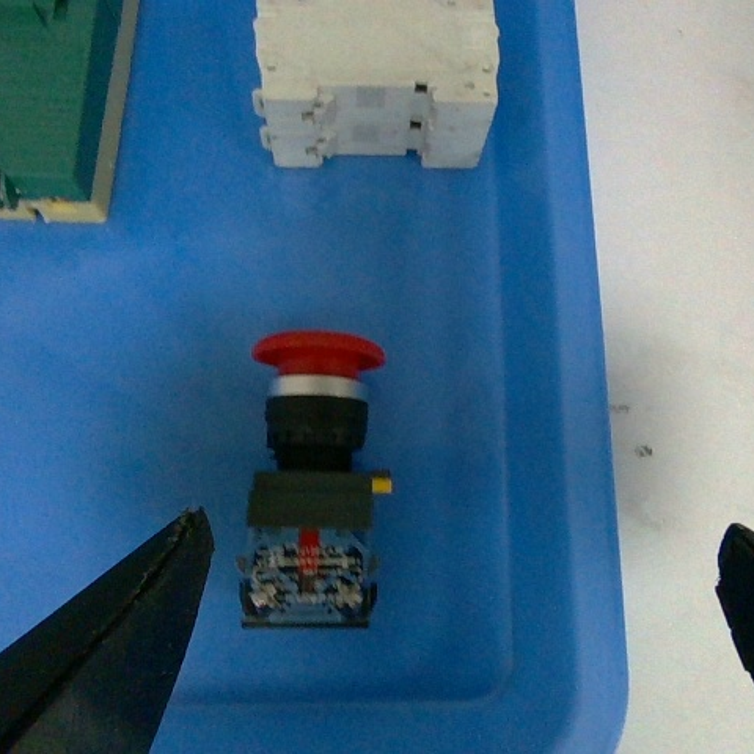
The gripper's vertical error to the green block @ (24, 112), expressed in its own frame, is 0.048 m up.
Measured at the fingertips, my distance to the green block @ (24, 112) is 0.173 m.
